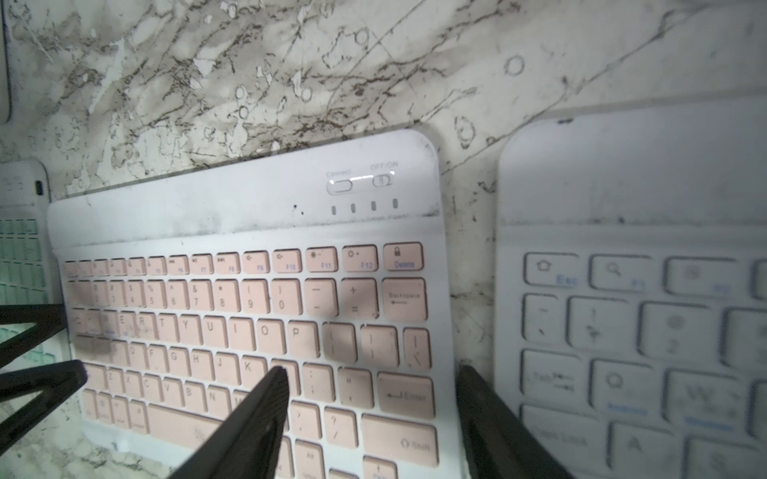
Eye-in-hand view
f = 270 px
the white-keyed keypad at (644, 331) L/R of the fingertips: Right
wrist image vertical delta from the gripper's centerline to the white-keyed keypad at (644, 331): 3 cm up
